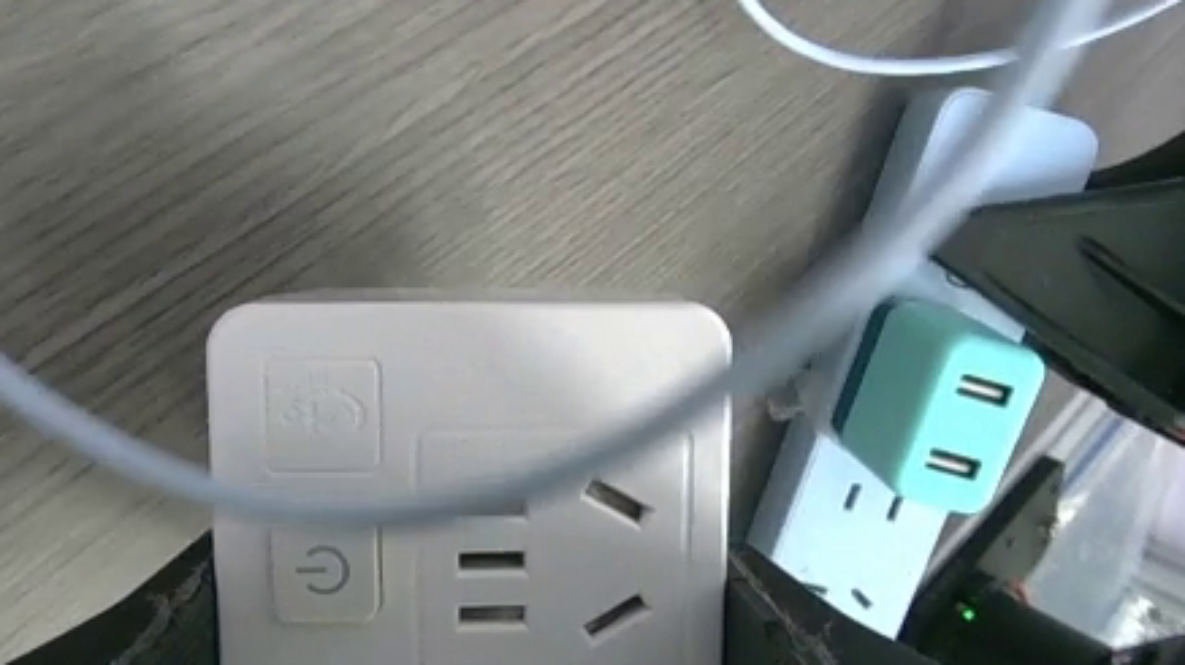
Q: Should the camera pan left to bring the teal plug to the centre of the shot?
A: No.
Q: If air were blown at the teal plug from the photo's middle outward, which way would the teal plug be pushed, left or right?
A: Right.
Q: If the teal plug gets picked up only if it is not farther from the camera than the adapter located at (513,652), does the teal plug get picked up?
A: No.
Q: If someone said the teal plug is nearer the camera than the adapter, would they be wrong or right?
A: Wrong.
